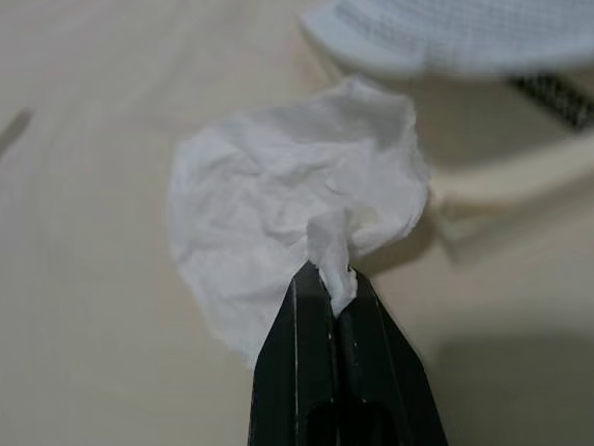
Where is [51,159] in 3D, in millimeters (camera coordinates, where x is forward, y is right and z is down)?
(208, -124, -32)

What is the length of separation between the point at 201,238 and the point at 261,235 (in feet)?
0.064

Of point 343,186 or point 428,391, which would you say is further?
point 343,186

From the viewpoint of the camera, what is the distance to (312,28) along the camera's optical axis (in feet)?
0.576

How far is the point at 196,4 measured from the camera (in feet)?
0.859

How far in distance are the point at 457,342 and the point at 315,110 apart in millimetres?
71

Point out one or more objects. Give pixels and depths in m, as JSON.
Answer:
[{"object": "tissue", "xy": [292, 213], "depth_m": 0.117}]

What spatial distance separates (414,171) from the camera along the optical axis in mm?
103

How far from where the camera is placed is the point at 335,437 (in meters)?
0.069

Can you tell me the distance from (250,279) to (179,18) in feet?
0.701

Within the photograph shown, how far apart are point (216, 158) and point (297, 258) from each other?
45 millimetres

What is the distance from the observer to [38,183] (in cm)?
19.8

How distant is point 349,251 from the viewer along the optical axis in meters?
0.104

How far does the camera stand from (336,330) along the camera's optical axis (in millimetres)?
78

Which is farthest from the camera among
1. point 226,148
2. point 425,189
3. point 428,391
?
point 226,148

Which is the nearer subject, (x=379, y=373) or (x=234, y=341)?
(x=379, y=373)

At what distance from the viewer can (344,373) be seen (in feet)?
0.232

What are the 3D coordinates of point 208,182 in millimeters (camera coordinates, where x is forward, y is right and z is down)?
(130, -27, -13)
